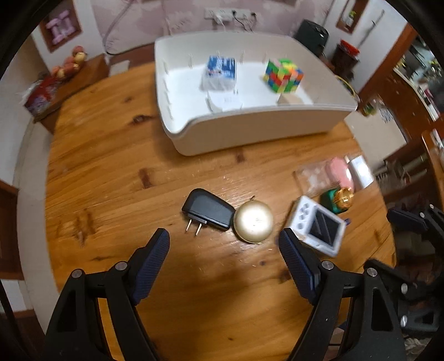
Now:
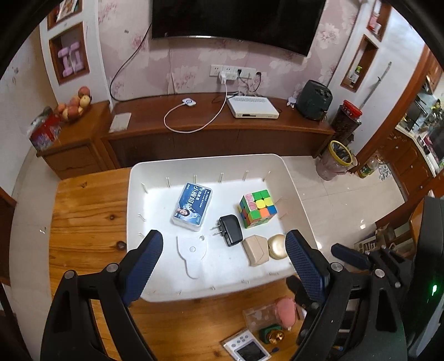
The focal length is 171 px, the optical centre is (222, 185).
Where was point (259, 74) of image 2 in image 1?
[253, 14]
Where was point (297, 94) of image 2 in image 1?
[293, 34]
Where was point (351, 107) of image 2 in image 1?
[349, 46]
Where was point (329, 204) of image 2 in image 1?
hidden
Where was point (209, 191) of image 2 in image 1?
[234, 60]
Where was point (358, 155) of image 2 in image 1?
[360, 93]
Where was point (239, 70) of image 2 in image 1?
[234, 11]
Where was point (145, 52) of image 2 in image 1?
[138, 4]
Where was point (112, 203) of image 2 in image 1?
[127, 90]
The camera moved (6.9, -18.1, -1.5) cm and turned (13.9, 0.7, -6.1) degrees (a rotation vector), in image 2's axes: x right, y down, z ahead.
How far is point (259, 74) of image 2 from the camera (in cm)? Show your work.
In image 1: (253, 14)
Lens distortion: too large to triangulate
Depth ≈ 103.8 cm
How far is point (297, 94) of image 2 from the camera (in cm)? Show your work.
In image 1: (293, 34)
Lens distortion: too large to triangulate
Depth ≈ 122.8 cm
